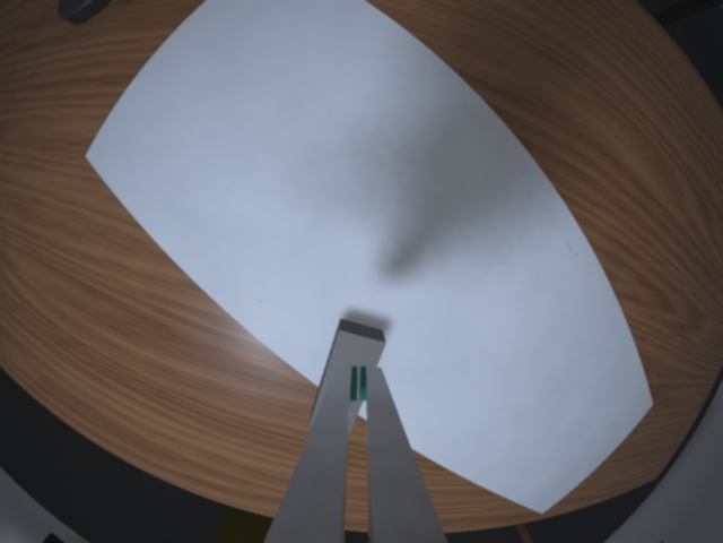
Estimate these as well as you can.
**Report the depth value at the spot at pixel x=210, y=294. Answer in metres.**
Approx. 0.173 metres

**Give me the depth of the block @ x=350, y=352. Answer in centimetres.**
Approx. 16.5 centimetres

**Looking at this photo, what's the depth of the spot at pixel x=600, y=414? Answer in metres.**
Approx. 0.220 metres

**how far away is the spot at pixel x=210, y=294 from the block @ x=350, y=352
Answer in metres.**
Approx. 0.095 metres

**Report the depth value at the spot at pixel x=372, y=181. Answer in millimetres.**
Approx. 164 millimetres

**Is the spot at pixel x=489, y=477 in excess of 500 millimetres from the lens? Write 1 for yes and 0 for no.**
0

